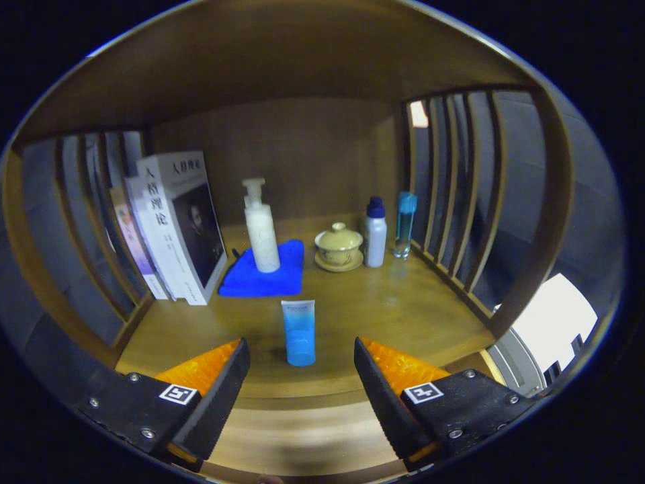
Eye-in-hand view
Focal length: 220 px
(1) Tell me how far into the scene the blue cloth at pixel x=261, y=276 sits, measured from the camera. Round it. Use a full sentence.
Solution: The camera sees the blue cloth at pixel x=261, y=276 at a depth of 35 cm.
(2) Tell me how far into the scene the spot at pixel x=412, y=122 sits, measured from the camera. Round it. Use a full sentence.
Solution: The camera sees the spot at pixel x=412, y=122 at a depth of 35 cm.
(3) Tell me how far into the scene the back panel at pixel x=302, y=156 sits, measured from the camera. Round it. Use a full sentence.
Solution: The camera sees the back panel at pixel x=302, y=156 at a depth of 39 cm.
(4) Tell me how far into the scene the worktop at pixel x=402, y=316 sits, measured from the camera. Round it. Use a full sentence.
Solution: The camera sees the worktop at pixel x=402, y=316 at a depth of 28 cm.
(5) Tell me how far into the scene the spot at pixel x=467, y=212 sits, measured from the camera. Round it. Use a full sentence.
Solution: The camera sees the spot at pixel x=467, y=212 at a depth of 27 cm.
